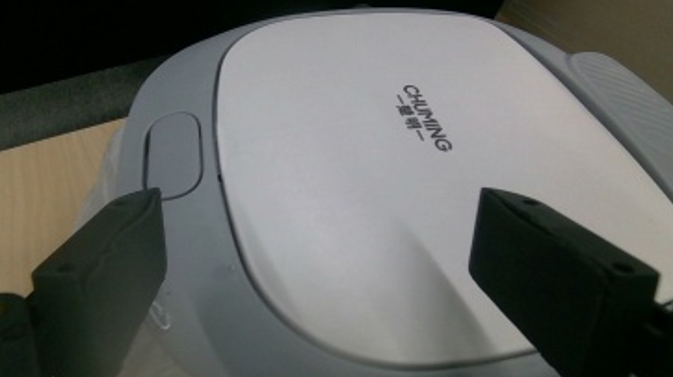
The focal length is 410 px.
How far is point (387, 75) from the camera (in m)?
0.170
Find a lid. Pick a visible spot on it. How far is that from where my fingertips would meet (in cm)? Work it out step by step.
Where the fingertips would meet: at (313, 208), depth ~ 11.2 cm
Lid: at (393, 110), depth ~ 15.6 cm
Forward = object depth - fingertip depth = 15.6 - 11.2 = 4.4 cm
Right of the fingertips ~ 3.4 cm
Down from the fingertips ~ -3.5 cm
Total distance = sqrt(forward**2 + right**2 + down**2) = sqrt(4.4**2 + 3.4**2 + (-3.5)**2) = 6.6 cm
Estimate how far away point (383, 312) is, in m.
0.108
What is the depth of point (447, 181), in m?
0.136
